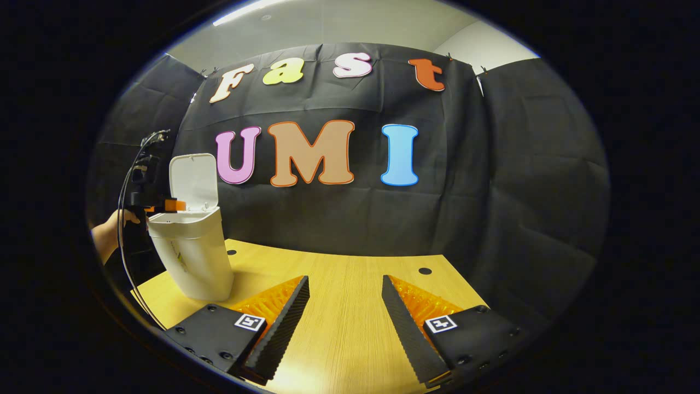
**How far into the scene is the surface at x=226, y=209, counting from the camera?**
approx. 744 millimetres

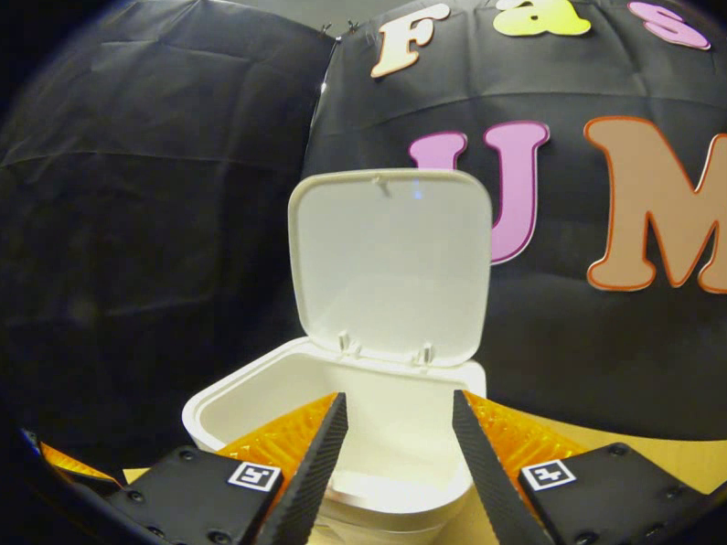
**How far into the scene is the surface at x=335, y=156, counting from the camera?**
approx. 725 millimetres

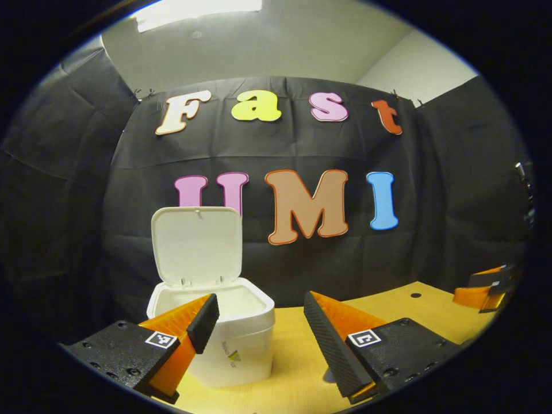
**How far into the scene is the surface at x=158, y=268, counting from the camera?**
approx. 291 millimetres

